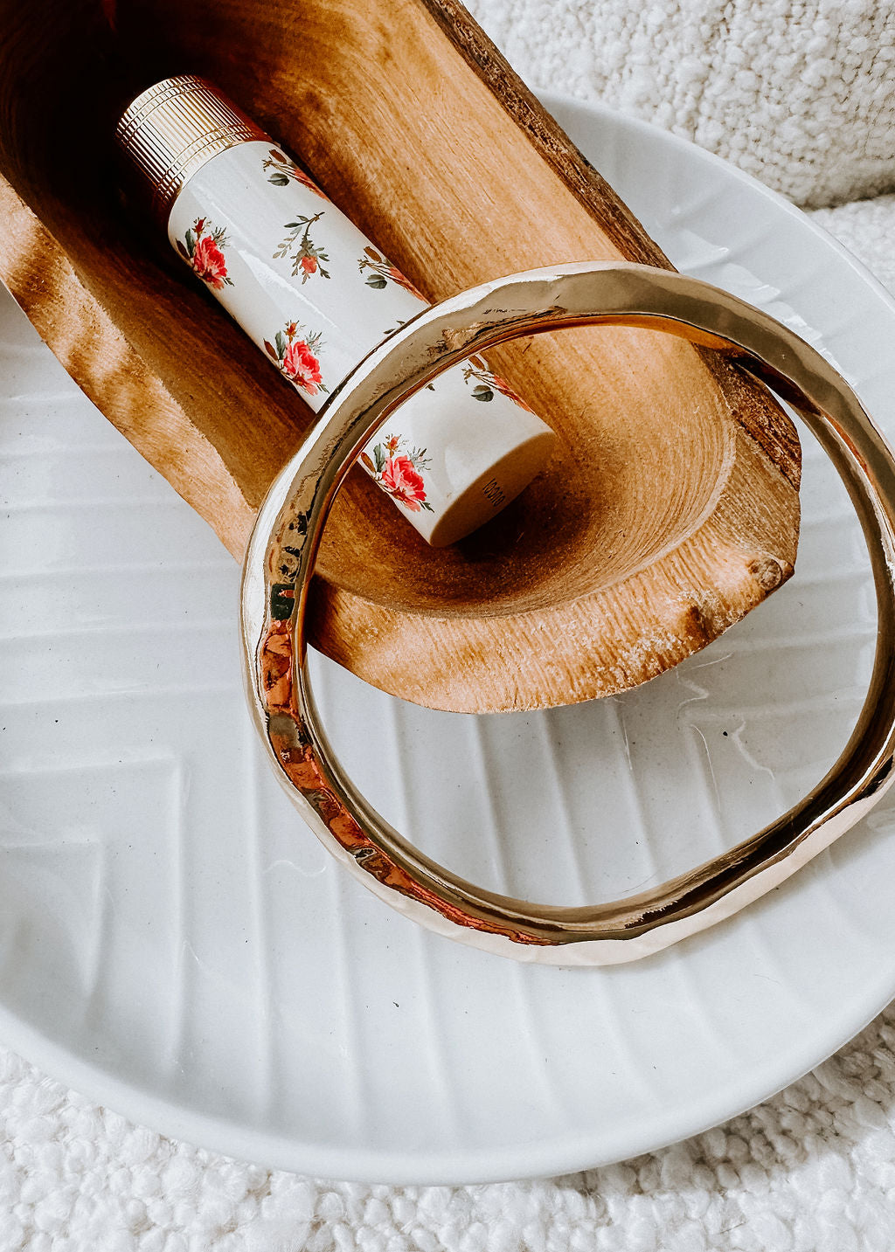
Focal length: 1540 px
The lip balm tube @ x=323, y=304 length? No need to be exact.
=> Around 0.08 meters
How far into the scene is the lip balm tube @ x=323, y=304, counting from the camera? No need to be exact.
=> Around 0.22 meters
Exceeds 0.03 meters in width: the gold ribbed cap?
=> Nope
How wide does the lip balm tube @ x=323, y=304 measure? No need to be exact.
=> Around 0.02 meters
